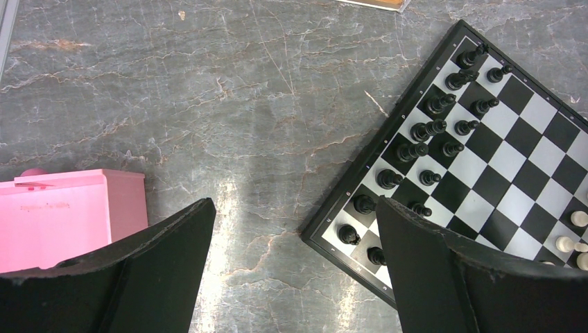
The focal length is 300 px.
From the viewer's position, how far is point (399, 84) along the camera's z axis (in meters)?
0.315

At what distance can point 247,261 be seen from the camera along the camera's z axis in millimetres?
292

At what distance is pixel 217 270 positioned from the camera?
0.948 ft

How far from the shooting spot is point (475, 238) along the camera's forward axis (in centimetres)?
29.7

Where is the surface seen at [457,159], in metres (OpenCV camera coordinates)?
(0.159, -0.008, 0.299)

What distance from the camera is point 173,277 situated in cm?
9.6

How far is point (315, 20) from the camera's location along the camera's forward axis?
1.020 ft

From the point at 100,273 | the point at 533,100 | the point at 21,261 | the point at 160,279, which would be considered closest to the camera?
the point at 100,273

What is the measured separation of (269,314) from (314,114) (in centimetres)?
20.3

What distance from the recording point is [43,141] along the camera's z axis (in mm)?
281

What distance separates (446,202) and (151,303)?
284 millimetres

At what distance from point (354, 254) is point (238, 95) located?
0.193m

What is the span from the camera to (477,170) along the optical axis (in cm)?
30.0

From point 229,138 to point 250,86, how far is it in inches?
2.24

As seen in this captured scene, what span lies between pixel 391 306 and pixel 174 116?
28.5 centimetres

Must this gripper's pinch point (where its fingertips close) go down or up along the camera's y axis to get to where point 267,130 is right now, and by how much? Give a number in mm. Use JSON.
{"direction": "up", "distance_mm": 56}

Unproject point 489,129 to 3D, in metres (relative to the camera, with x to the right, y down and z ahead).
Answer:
(0.195, -0.039, 0.304)

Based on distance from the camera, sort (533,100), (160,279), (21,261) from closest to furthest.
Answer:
1. (160,279)
2. (21,261)
3. (533,100)

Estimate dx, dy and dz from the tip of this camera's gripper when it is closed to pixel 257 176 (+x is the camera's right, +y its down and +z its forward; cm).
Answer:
(-3.9, -0.9, 14.8)

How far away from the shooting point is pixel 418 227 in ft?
0.337

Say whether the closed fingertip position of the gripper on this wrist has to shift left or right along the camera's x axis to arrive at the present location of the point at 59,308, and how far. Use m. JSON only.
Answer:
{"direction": "left", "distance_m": 0.040}

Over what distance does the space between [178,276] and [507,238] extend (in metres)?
0.323

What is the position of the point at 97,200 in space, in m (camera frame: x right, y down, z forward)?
(-0.189, 0.032, 0.278)

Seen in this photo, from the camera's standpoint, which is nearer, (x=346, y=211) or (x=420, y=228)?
(x=420, y=228)

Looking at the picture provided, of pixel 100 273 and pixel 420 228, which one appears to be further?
pixel 420 228

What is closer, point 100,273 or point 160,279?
point 100,273

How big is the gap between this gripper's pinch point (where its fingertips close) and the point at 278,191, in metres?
0.150
